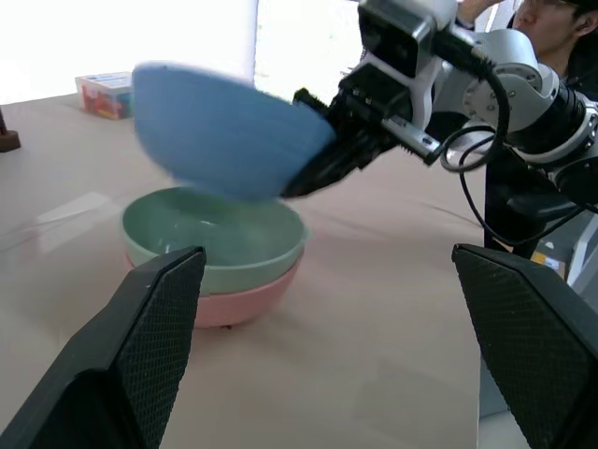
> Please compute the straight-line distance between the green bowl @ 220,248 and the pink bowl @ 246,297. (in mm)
approximately 95 millimeters
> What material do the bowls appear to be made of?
The bowls appear to be made of plastic.
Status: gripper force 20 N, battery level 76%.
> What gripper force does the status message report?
20 N.
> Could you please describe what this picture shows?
A robotic arm holds a blue bowl above a green bowl nested in a pink one on a pale tabletop, with the black fingers of another gripper in the foreground and a person partly visible in the background.
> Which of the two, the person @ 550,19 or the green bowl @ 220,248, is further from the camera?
the person
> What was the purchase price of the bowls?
The photo does not show the price of the bowls, so it cannot be determined.
